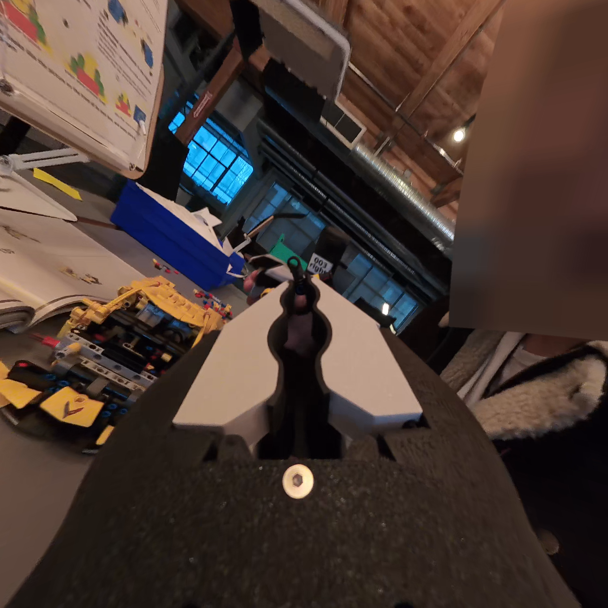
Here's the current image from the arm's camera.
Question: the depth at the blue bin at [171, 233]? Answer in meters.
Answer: 0.58 meters

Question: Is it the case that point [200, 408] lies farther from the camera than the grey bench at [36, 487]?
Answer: No

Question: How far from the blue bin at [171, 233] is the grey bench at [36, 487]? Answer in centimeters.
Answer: 54 centimeters

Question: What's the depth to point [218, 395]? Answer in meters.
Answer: 0.07 meters

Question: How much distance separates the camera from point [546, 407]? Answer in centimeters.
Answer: 21 centimeters

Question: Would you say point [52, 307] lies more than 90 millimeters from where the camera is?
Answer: Yes

